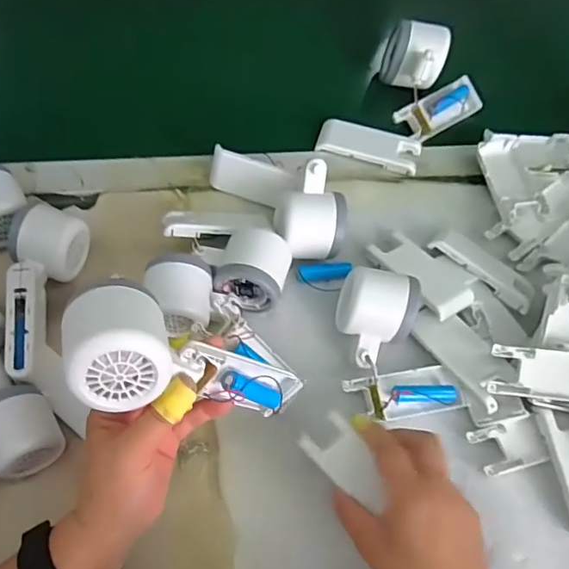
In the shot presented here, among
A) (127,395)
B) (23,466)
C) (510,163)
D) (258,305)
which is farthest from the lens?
(510,163)

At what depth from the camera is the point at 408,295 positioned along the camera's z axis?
44.2 centimetres

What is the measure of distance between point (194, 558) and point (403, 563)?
0.497ft

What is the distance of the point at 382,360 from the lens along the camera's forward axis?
0.47 metres

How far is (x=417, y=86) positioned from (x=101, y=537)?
53.3 centimetres

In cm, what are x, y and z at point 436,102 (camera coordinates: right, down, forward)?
(14.5, -17.7, 61.2)

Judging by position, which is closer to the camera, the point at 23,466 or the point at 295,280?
the point at 23,466

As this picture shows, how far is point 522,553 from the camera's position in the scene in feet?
1.32

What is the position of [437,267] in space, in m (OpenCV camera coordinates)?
(0.131, -0.008, 0.507)

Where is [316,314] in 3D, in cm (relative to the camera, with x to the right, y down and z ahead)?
(2.4, 3.2, 47.9)

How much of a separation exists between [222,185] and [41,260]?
0.19 m

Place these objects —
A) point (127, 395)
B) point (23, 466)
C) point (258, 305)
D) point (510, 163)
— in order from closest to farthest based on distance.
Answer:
point (127, 395) < point (23, 466) < point (258, 305) < point (510, 163)

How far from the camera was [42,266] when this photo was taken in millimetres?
403

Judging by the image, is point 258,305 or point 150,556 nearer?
point 150,556

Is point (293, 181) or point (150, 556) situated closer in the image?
point (150, 556)

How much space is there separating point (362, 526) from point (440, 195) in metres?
0.35

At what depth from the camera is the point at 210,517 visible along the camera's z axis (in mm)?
370

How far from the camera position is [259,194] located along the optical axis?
0.50 m

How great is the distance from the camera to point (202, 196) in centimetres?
51.1

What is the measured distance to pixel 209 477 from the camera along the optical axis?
385mm

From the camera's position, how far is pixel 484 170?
0.58 m

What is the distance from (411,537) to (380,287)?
0.654 ft

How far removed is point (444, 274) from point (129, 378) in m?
0.34
